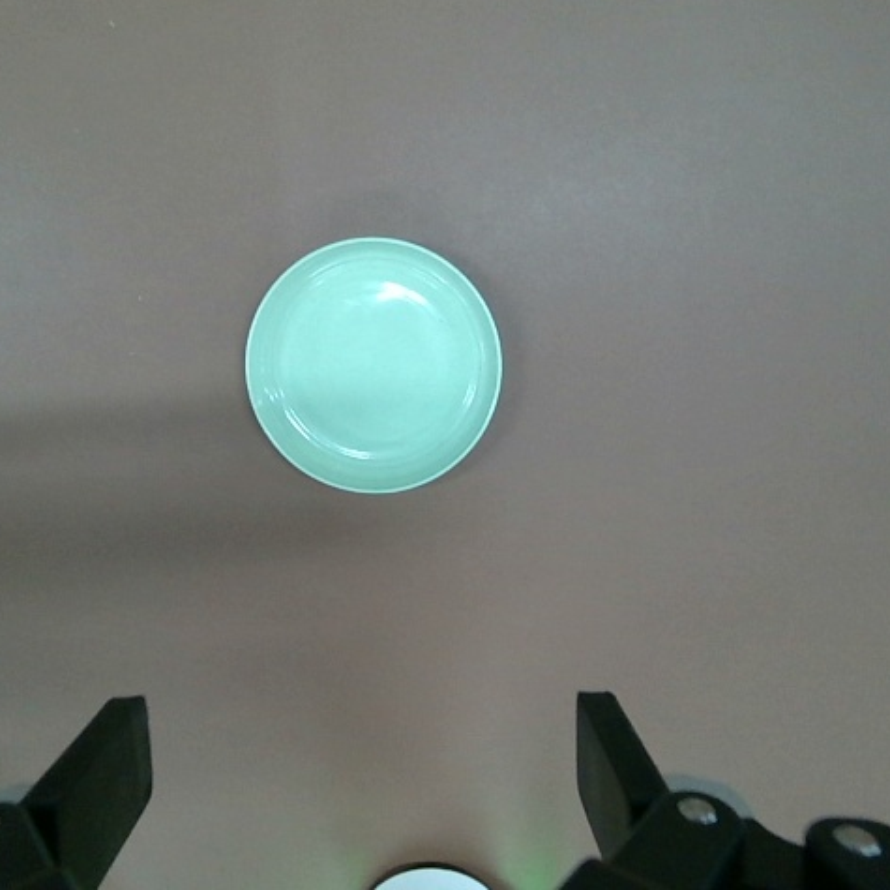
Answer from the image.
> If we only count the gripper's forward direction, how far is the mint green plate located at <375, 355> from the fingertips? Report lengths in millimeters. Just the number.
429
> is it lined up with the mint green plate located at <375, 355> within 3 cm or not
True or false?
False
